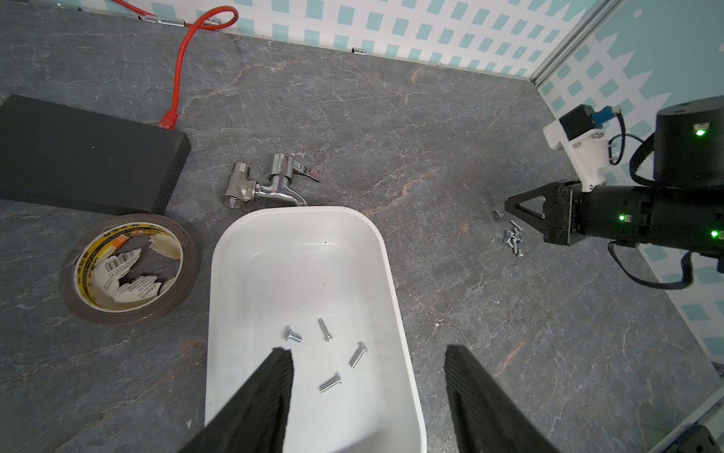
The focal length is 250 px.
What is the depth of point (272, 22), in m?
0.46
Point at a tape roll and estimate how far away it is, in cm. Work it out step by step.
Position in the image: (96, 268)
Opposite edges: (122, 215), (135, 323)
Apparent size = sqrt((135 - 122)^2 + (323 - 215)^2) = 109 px
Physical size: about 9.9 cm
Depth = focal length * physical size / apparent size = 250 * 9.9 / 109 = 22.7 cm
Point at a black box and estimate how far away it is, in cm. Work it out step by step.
Position in the image: (79, 159)
Opposite edges: (77, 208), (98, 113)
Apparent size = sqrt((98 - 77)^2 + (208 - 113)^2) = 97 px
Physical size: about 10.2 cm
Depth = focal length * physical size / apparent size = 250 * 10.2 / 97 = 26.3 cm
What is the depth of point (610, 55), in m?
0.63
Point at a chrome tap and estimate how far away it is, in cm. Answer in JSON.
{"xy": [245, 189], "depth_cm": 29.6}
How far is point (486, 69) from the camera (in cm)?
69.0
